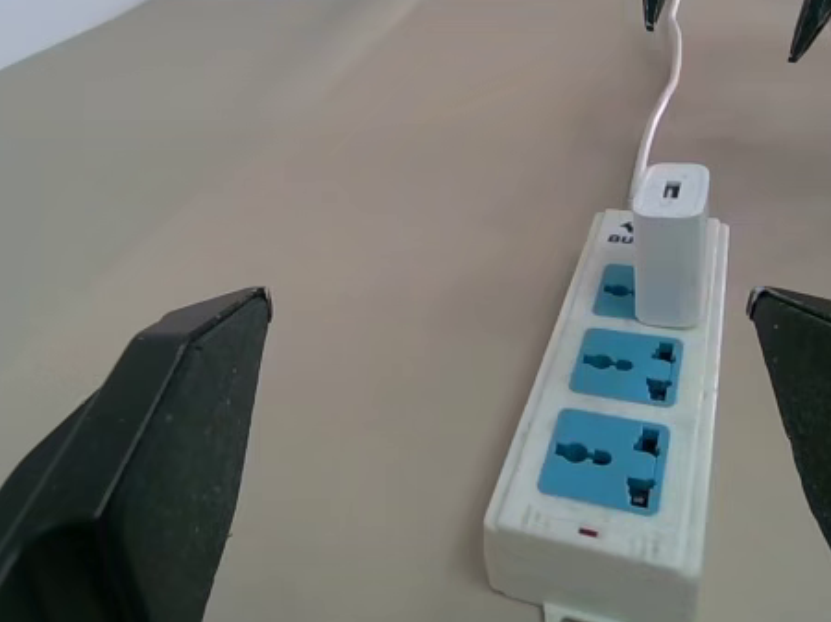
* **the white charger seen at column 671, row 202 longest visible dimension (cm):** 6
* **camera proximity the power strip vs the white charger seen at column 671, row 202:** power strip
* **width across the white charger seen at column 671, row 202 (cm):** 2
